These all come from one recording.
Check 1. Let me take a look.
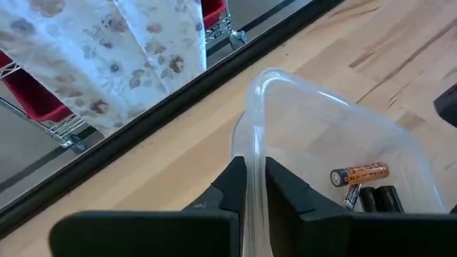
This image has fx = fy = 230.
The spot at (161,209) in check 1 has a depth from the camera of 237 mm.
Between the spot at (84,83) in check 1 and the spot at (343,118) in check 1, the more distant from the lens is the spot at (84,83) in check 1.
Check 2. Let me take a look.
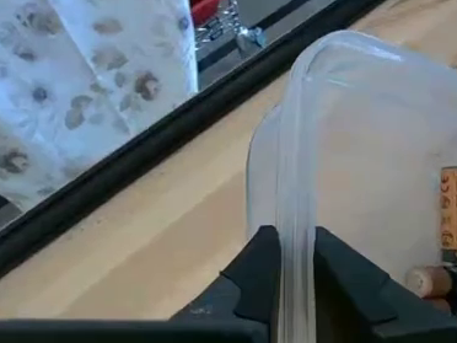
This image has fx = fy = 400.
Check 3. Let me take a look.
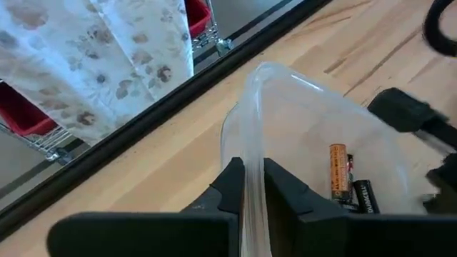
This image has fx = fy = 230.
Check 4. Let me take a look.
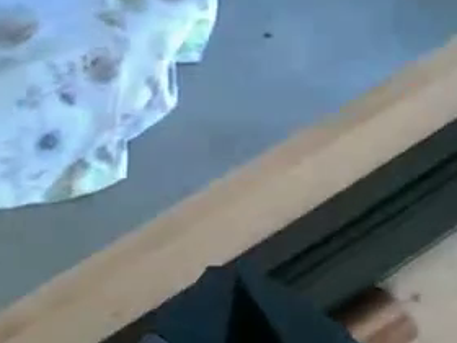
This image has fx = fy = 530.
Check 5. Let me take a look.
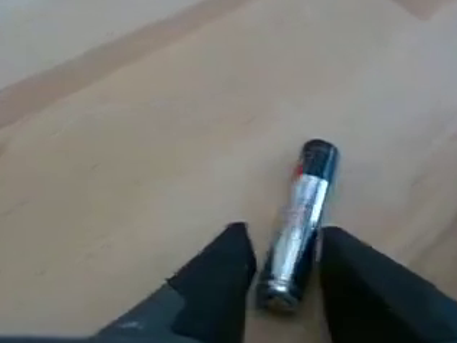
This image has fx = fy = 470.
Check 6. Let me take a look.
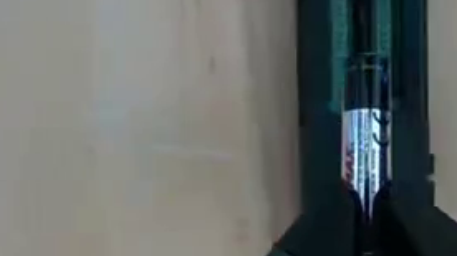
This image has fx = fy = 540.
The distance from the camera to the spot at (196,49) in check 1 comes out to 1201 mm.
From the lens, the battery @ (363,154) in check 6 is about 100 mm away.
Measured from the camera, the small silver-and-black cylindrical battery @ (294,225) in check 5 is 103 mm away.
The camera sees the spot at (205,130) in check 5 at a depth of 125 mm.
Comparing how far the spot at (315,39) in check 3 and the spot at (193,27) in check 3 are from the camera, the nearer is the spot at (315,39) in check 3.
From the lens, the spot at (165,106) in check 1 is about 283 mm away.
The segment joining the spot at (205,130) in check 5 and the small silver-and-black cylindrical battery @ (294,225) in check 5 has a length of 38 mm.
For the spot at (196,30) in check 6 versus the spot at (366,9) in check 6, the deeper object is the spot at (196,30) in check 6.
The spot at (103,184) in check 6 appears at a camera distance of 185 mm.
